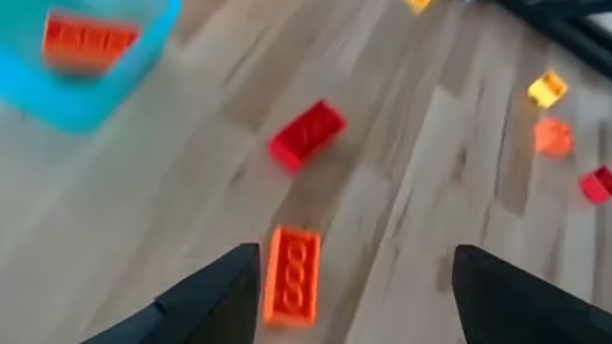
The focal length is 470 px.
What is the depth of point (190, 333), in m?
0.065
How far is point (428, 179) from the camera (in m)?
0.440
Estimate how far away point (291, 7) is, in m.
0.472
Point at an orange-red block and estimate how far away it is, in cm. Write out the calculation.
Position in the image: (293, 274)
Endpoints: (288, 327), (295, 228)
Size in pixels = √((295 - 288)² + (327 - 228)²) = 99 px
Real size ≈ 7.0 cm
Depth = focal length · real size / size in pixels = 470 · 7.0 / 99 = 33.2 cm
